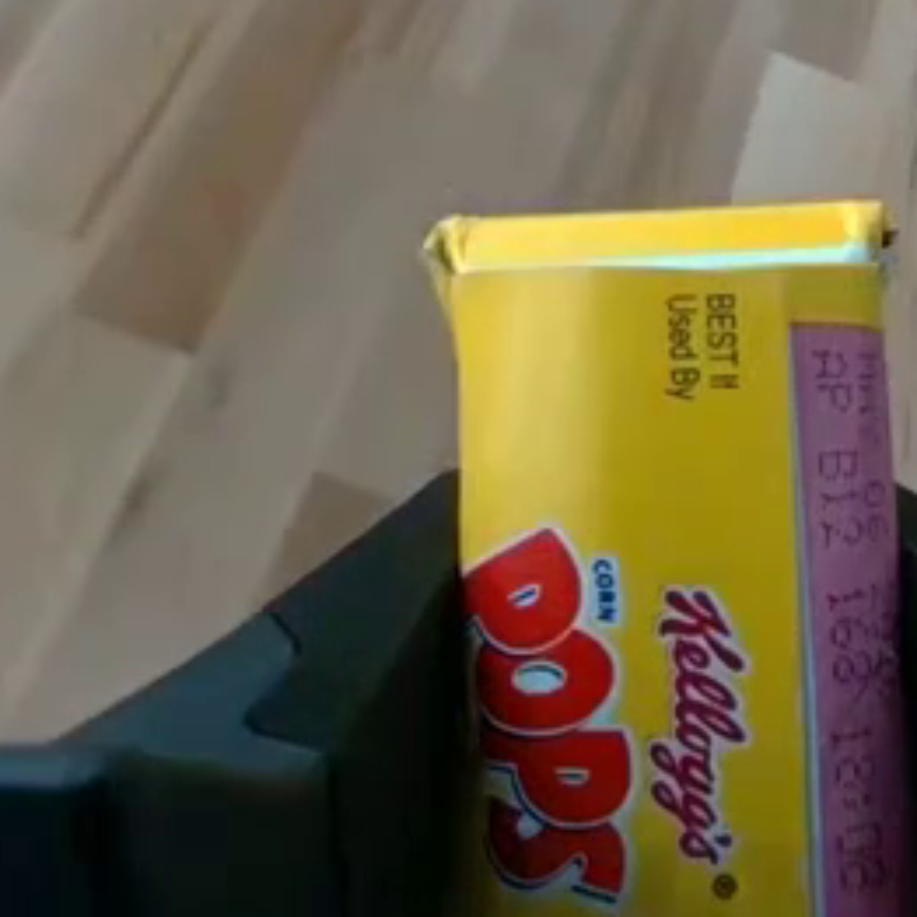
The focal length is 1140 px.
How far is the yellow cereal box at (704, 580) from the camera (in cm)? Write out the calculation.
True span ~ 3.2 cm
Edge pixels: (468, 589), (898, 574)
Apparent span = sqrt((898 - 468)**2 + (589 - 574)**2) = 430 px
Distance from the camera = focal length * true span / apparent span = 1140 * 3.2 / 430 = 8.5 cm
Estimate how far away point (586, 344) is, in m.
0.08
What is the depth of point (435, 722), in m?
0.08
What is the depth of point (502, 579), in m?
0.08
